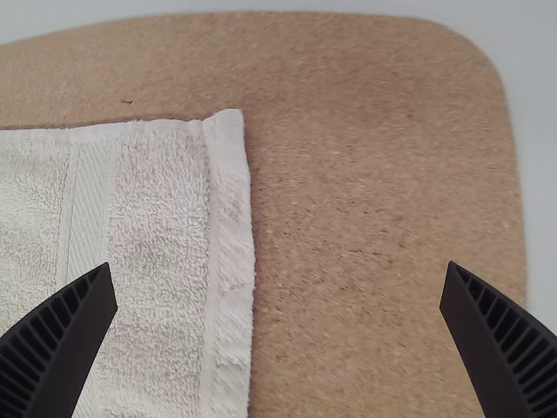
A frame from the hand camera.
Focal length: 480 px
Where in the image can you see the towel?
(157, 217)
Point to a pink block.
No pink block in this image
Depth check: which is nearer the camera, the point at (48, 333) or the point at (359, 313)?
The point at (48, 333)
